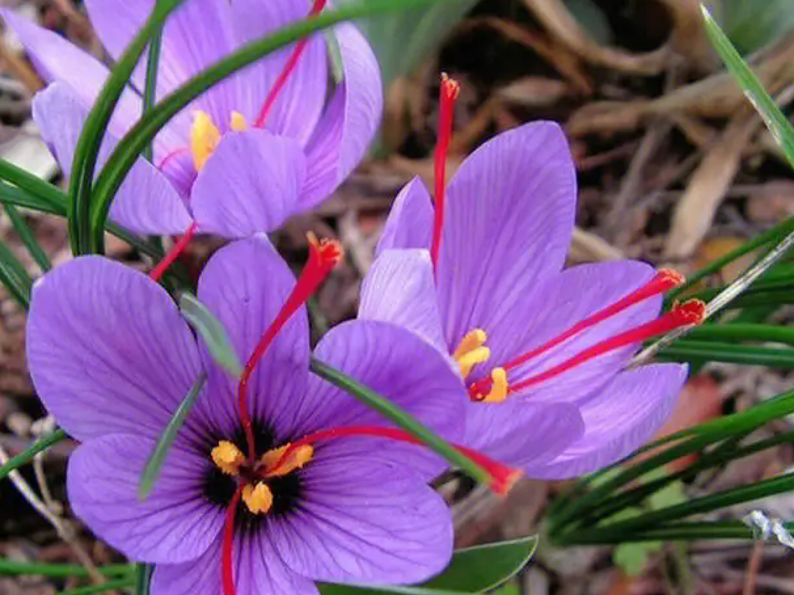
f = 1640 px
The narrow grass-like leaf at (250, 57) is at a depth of 16 centimeters.
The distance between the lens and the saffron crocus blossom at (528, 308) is 22 centimeters.
